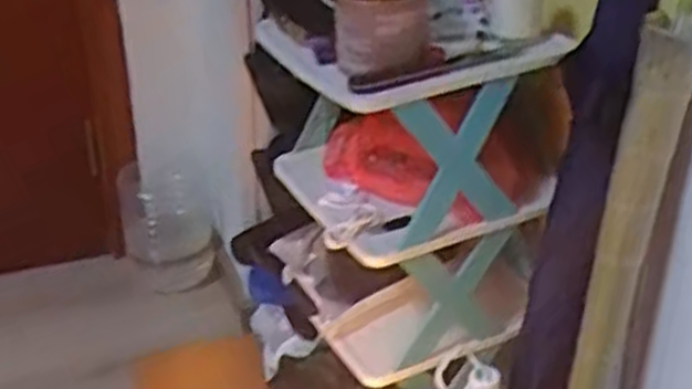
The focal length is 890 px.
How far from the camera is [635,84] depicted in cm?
79.2

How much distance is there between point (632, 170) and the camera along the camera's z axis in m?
0.826

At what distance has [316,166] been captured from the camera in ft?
3.407

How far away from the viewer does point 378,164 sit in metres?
0.960

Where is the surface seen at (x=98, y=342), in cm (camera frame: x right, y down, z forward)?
(-40.0, 23.9, 144.2)

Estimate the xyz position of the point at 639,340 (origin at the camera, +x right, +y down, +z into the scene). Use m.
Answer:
(0.308, 0.154, 0.918)

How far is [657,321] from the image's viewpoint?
0.898m

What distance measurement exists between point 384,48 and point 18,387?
2.965 ft

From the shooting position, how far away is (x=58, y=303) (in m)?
1.494

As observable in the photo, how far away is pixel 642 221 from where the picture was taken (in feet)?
2.774

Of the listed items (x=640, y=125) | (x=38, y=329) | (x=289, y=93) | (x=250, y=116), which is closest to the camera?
(x=640, y=125)

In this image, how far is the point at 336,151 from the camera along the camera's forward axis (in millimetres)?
1013

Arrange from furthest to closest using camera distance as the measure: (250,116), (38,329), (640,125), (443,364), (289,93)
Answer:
(38,329) → (250,116) → (289,93) → (443,364) → (640,125)

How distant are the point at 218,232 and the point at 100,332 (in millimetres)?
252

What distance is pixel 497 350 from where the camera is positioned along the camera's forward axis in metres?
1.001

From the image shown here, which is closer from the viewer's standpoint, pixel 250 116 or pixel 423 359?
pixel 423 359

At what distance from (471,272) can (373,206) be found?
126mm

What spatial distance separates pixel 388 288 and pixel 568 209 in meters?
0.233

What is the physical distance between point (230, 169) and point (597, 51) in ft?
2.242

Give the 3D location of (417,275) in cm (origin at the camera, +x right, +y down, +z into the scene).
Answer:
(8.4, 9.6, 104.0)

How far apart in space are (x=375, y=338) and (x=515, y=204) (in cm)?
23.4

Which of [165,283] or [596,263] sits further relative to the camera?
[165,283]

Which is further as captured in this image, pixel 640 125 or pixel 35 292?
pixel 35 292
